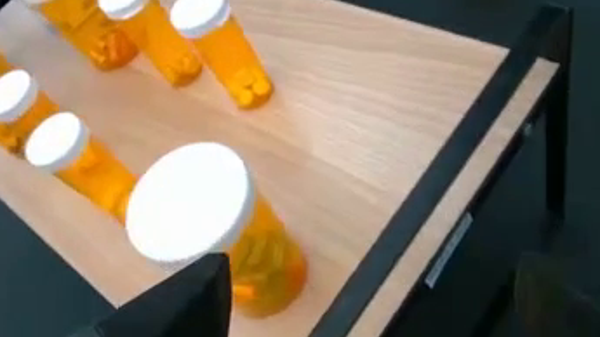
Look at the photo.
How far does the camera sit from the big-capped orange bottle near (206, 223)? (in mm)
179 mm
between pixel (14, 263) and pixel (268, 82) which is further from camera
pixel (14, 263)
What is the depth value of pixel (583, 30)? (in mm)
428 mm
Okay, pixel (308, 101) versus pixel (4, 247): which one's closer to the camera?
pixel (308, 101)
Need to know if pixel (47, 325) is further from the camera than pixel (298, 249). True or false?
true
